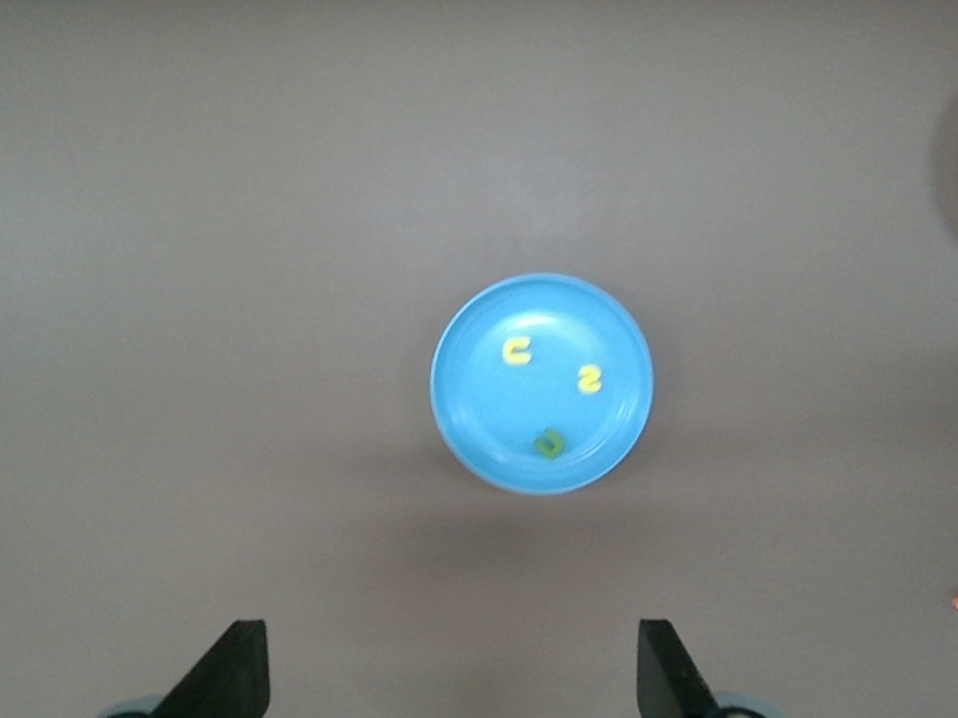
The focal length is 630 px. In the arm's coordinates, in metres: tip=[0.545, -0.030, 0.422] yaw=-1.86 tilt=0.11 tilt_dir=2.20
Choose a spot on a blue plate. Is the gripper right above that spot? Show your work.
Blue plate: at (542, 365)
Where the gripper would land: (513, 384)
Error right in the image ≈ 0.027 m
Error up in the image ≈ 0.017 m
Image right, in the arm's axes = (cos(yaw), sin(yaw)) = (cos(-1.86), sin(-1.86)) = (-0.285, -0.958)
Image up, in the arm's axes = (-sin(yaw), cos(yaw)) = (0.958, -0.285)
Move = error right × image right + error up × image up = 0.027 × (-0.285, -0.958) + 0.017 × (0.958, -0.285) = (0.009, -0.031) m
New position = tip + move = (0.545, -0.030) + (0.009, -0.031) = (0.554, -0.061) m
Distance to move = √(0.009² + (-0.031)²) = 0.032 m
Lined up (within 0.02 m)? 0.032 ≥ 0.02, so no
